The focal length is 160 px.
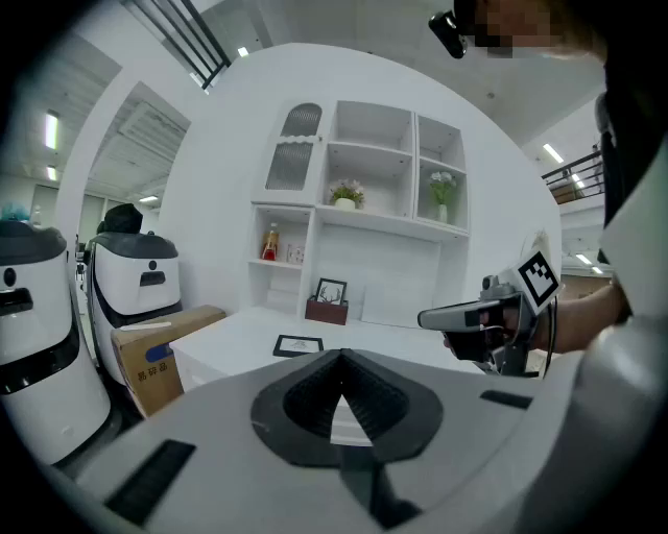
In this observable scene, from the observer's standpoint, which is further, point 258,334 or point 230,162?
point 230,162

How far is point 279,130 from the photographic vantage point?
1.980 feet

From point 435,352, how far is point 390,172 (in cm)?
89.4

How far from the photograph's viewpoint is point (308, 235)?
0.626m

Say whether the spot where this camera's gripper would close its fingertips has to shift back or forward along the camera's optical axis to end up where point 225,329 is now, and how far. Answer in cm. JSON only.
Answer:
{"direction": "forward", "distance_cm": 36.9}

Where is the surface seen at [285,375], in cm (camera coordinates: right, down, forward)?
(-2.6, 5.4, 6.9)

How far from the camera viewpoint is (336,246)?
868mm

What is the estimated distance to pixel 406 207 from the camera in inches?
25.20

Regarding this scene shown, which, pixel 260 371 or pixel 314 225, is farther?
pixel 314 225

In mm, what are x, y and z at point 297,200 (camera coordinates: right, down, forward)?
(-159, -281, 606)

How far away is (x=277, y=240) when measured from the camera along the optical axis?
2.489 feet

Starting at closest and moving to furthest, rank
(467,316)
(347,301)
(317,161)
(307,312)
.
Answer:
(467,316) → (317,161) → (307,312) → (347,301)

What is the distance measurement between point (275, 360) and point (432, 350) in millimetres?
586

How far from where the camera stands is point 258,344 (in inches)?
17.44

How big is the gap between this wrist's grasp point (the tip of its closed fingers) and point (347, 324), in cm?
67.0

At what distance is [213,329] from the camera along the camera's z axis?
45.6 cm

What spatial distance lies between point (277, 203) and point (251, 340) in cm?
54.4

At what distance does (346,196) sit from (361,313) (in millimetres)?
613

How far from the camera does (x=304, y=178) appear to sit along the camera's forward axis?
60.6 centimetres

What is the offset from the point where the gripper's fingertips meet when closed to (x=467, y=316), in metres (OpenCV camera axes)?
(0.145, 0.003, 0.041)

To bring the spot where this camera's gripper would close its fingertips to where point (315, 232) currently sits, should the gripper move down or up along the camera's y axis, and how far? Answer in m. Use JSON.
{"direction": "up", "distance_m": 0.224}

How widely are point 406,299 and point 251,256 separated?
0.832 meters

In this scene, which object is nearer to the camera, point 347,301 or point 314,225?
point 314,225

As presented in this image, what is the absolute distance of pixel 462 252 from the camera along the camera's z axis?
2.028ft

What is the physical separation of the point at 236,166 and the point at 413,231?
1.231 meters

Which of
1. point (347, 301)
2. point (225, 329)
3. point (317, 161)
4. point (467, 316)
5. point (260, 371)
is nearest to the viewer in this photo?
point (260, 371)

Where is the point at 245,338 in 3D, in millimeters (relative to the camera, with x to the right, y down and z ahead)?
(-303, 232, 459)
